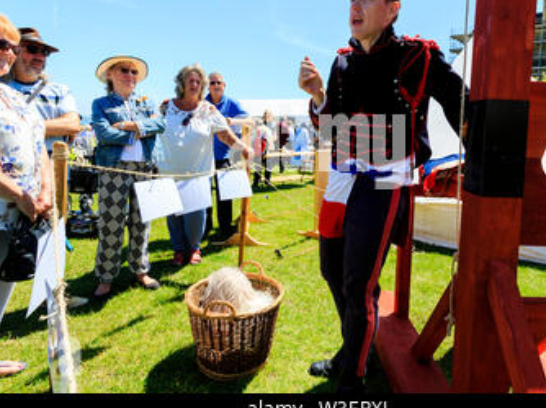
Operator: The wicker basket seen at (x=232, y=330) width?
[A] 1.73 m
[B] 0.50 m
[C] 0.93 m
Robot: B
